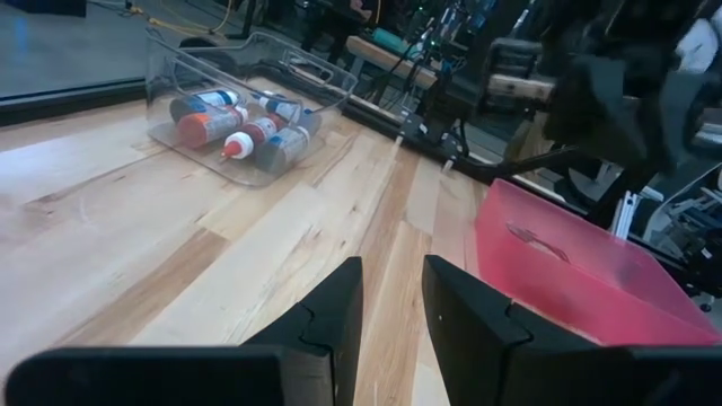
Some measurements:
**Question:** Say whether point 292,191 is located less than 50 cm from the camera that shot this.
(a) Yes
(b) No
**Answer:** a

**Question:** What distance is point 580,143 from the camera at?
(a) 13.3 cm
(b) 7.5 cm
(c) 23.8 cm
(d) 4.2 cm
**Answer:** c

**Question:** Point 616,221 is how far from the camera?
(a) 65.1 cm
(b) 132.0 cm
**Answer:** a

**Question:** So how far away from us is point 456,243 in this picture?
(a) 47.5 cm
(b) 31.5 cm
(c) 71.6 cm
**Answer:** a

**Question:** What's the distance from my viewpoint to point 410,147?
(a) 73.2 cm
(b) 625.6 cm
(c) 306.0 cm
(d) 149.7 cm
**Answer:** a

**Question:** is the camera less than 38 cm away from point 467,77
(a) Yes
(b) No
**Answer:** b

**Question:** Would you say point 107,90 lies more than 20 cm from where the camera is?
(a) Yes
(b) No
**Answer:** a

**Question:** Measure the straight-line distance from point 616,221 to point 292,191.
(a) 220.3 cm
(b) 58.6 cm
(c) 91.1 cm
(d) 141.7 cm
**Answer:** b

